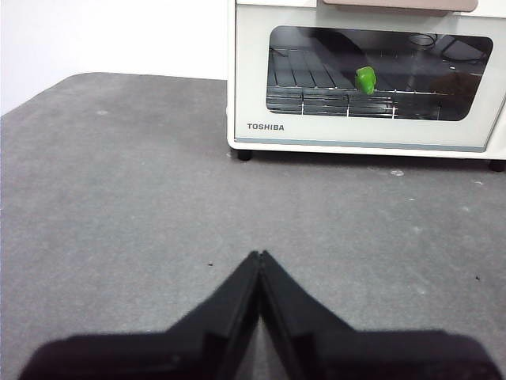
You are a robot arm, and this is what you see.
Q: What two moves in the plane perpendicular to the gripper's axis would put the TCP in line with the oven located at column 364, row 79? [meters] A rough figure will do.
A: Go 0.11 m to the right and 0.05 m up.
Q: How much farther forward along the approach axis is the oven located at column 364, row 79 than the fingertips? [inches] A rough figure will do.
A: Approximately 11 in.
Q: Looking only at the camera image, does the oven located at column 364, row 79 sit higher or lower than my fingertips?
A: The oven located at column 364, row 79 is higher in the camera image.
